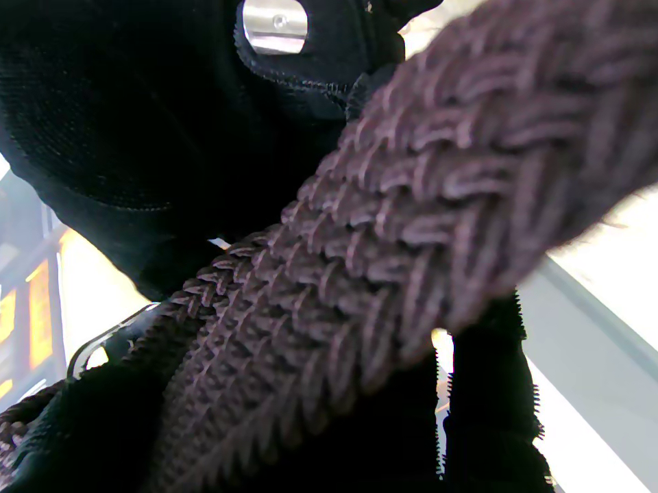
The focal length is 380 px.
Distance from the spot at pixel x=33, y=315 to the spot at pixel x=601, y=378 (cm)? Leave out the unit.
89.0
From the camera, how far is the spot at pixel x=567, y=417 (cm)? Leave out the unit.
33.9
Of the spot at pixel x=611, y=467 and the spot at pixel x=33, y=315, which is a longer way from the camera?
spot at pixel x=33, y=315
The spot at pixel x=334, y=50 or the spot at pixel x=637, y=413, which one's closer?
spot at pixel x=334, y=50
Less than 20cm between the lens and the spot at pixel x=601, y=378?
no
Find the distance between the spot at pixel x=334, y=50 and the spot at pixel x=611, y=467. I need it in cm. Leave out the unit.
39.9
